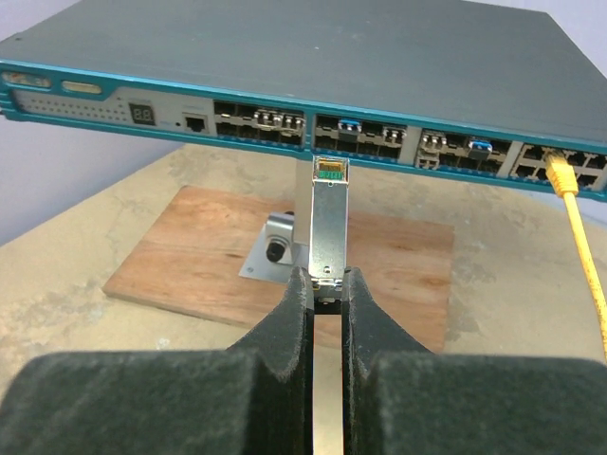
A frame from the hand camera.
Relative to the camera, pixel (68, 198) sits at a depth of 72.4 centimetres.
The distance from the camera to pixel (588, 118) is 26.4 centimetres.
For pixel (66, 136) versus pixel (191, 332), the deeper object is pixel (66, 136).
